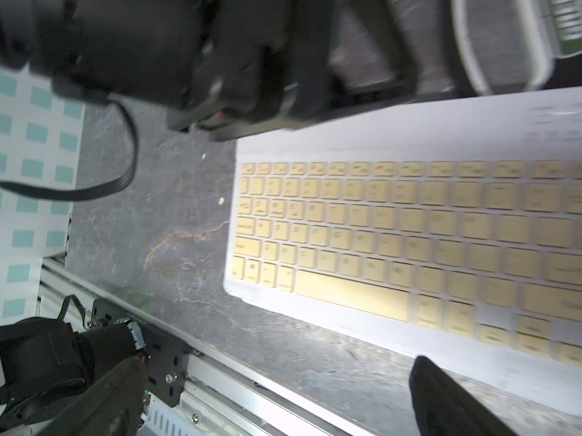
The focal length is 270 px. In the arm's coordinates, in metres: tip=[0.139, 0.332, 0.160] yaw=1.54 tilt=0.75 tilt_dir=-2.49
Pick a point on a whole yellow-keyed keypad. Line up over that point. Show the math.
Whole yellow-keyed keypad: at (422, 232)
Where the gripper would land: (367, 311)
Offset right in the image ≈ 0.039 m
Offset up in the image ≈ 0.055 m
Image right, in the arm's axes = (cos(yaw), sin(yaw)) = (cos(1.54), sin(1.54)) = (0.031, 1.000)
Image up, in the arm's axes = (-sin(yaw), cos(yaw)) = (-1.000, 0.031)
Move = offset right × image right + offset up × image up = 0.039 × (0.031, 1.000) + 0.055 × (-1.000, 0.031) = (-0.054, 0.041) m
Goal = tip + move = (0.139, 0.332) + (-0.054, 0.041) = (0.085, 0.373) m
Distance to move = √((-0.054)² + 0.041²) = 0.068 m
Lined up before moving (within 0.02 m)? 0.068 ≥ 0.02, so no
